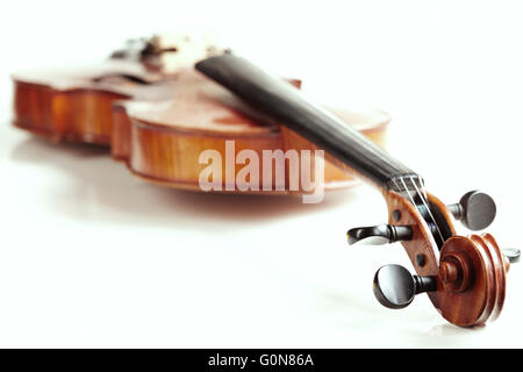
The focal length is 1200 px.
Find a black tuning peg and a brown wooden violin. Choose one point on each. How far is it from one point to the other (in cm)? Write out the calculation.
Black tuning peg: at (379, 234), depth: about 76.9 cm
Brown wooden violin: at (262, 122), depth: about 97.2 cm
Gap across the image: about 11.2 cm
Depth gap = 97.2 - 76.9 = 20.3 cm
Total distance = sqrt(gap across the image^2 + depth gap^2) = sqrt(11.2^2 + 20.3^2) = 23.2 cm
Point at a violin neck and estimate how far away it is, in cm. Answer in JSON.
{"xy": [306, 119], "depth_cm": 91.6}
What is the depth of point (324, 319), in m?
0.805
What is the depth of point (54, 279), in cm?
87.1
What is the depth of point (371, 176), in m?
0.830
